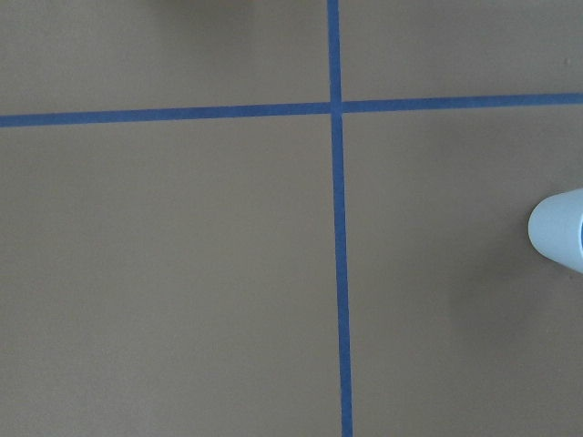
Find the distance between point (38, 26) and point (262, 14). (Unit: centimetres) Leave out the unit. 19
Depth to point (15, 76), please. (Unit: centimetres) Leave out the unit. 37
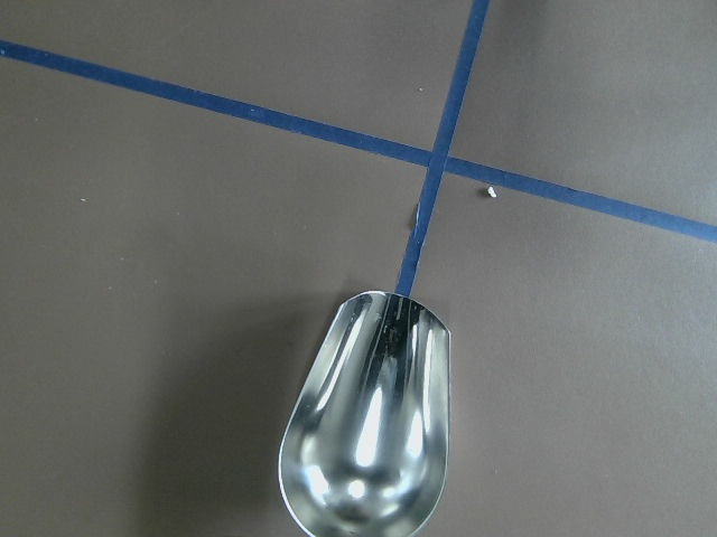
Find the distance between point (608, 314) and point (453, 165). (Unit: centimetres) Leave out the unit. 14
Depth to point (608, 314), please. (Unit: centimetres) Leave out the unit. 34
